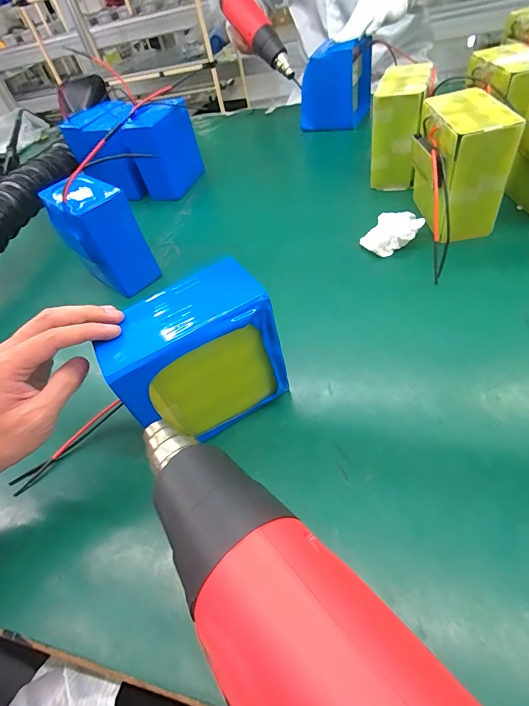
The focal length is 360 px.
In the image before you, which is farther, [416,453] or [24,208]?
[24,208]

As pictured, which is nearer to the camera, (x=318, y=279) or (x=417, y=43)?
(x=318, y=279)

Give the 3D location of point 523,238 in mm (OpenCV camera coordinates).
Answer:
(352, -157, 492)

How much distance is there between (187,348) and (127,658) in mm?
237

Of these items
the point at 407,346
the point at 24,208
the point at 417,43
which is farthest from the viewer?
the point at 417,43

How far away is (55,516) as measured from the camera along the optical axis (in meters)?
0.355

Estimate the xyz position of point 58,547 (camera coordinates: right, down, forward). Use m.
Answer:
(-0.191, 0.180, 0.335)

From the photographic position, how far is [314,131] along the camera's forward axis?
0.863m

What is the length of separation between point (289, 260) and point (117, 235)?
0.258 metres

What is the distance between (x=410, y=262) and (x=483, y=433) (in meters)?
0.256

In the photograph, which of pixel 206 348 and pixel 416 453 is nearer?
pixel 206 348

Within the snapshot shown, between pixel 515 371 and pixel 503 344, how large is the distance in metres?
0.036

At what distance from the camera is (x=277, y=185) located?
2.318 feet

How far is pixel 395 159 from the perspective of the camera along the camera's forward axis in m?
0.598

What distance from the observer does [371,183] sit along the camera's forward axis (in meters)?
0.639

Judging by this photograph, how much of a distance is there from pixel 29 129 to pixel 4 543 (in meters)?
1.285

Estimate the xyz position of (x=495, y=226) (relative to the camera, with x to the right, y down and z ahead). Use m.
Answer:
(0.325, -0.178, 0.508)

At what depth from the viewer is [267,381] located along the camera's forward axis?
1.195ft

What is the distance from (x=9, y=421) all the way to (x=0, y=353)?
5.1 centimetres

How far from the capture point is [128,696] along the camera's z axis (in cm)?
31.1

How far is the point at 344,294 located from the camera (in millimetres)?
484

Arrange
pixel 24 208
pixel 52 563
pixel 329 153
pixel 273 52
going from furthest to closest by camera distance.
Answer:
1. pixel 273 52
2. pixel 329 153
3. pixel 24 208
4. pixel 52 563

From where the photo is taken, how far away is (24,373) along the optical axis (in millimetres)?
271
